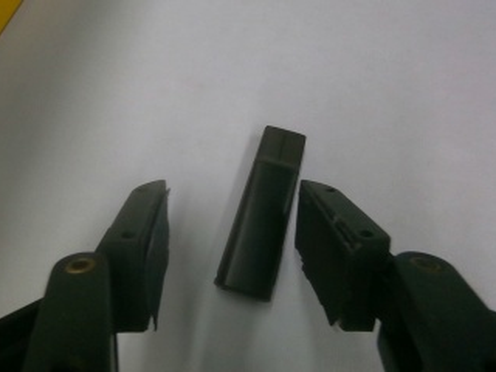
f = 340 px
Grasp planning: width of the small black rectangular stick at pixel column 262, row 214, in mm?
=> I'd put it at 17 millimetres.
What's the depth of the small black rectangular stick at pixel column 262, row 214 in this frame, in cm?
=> The small black rectangular stick at pixel column 262, row 214 sits about 11.5 centimetres away.
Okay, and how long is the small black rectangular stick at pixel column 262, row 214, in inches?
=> Around 2.4 inches long.
